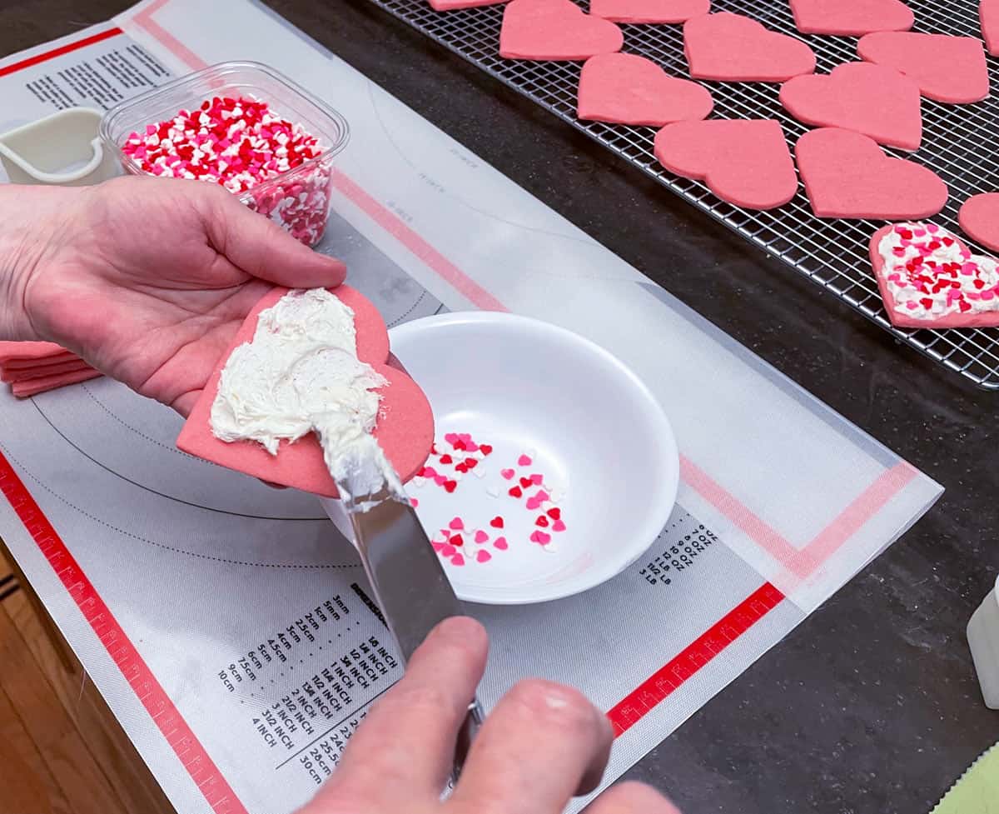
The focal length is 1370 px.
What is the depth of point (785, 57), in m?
0.79
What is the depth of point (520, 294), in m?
0.67
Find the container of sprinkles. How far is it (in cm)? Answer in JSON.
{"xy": [236, 140], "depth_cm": 65.7}
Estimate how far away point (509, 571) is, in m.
0.55
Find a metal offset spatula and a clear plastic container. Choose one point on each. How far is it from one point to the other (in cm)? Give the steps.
Metal offset spatula: at (406, 582), depth ≈ 44.1 cm
Clear plastic container: at (260, 86), depth ≈ 71.7 cm
Offset in the image plane ≈ 24.3 cm
Depth offset = 71.7 - 44.1 = 27.6 cm
Straight-line distance = √(offset in the image plane² + depth offset²) = √(24.3² + 27.6²) = 36.8 cm
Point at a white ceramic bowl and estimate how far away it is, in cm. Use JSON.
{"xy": [561, 446], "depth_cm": 59.3}
